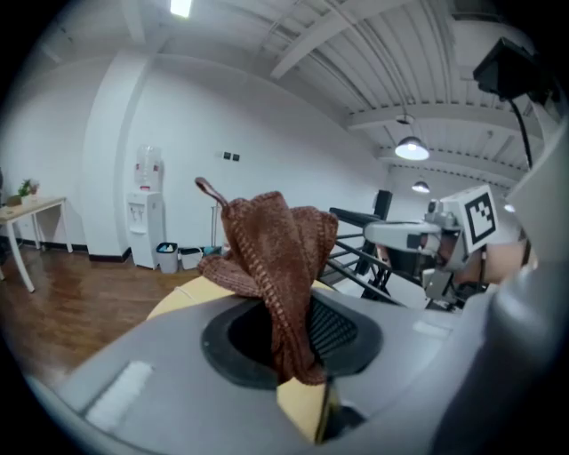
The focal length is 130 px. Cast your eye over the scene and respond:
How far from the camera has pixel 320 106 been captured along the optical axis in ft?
6.109

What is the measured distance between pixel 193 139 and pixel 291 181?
57.57 inches

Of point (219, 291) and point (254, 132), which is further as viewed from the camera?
point (254, 132)

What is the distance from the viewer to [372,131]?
2.561m

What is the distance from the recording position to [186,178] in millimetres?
1297

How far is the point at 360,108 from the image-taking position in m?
1.921

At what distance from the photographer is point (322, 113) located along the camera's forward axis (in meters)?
1.950

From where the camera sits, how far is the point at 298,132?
1880 millimetres

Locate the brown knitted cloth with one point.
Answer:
(278, 254)

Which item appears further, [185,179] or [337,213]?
[185,179]

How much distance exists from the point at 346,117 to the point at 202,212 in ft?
10.444

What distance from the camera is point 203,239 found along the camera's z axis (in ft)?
5.258

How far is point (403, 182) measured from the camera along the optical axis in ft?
13.401

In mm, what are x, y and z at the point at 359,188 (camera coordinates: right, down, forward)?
(1934, -917, 3253)

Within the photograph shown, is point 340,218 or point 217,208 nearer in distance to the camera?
point 340,218

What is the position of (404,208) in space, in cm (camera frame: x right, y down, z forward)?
(446.6, -56.8, 414.0)

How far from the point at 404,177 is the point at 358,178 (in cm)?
288.6

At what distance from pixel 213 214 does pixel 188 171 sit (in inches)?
23.60

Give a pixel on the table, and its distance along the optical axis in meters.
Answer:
(172, 300), 0.256 meters
